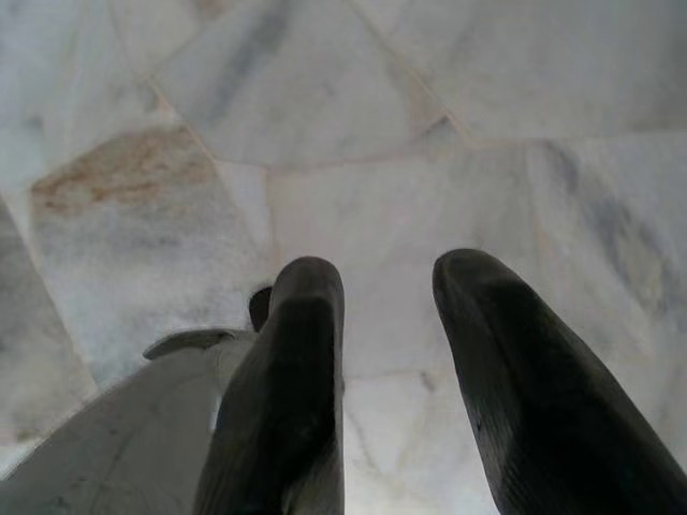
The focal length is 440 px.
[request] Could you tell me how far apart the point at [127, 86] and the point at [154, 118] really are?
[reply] about 6.7 centimetres
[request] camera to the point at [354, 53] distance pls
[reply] about 66.4 centimetres
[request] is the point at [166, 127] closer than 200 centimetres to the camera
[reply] yes
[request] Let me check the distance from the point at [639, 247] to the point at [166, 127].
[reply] about 74.5 centimetres
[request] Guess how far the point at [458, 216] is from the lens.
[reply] about 65.7 centimetres
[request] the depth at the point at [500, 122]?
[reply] about 66.0 centimetres
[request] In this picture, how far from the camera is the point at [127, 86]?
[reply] about 66.9 centimetres
